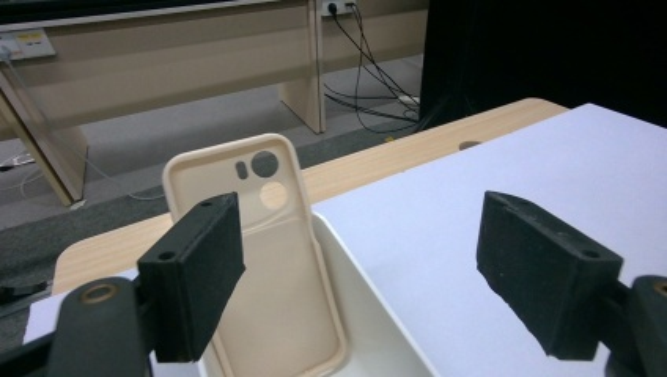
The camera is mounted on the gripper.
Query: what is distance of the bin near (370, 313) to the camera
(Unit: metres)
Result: I'd say 0.191 m.
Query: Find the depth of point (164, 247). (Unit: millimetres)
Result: Maybe 69 mm.
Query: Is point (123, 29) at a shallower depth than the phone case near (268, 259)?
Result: Nope.
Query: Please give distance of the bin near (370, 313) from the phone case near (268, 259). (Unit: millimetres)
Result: About 77 mm, straight-line.
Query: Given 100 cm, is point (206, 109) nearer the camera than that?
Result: Nope.
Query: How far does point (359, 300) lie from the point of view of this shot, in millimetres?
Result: Maybe 200 mm.
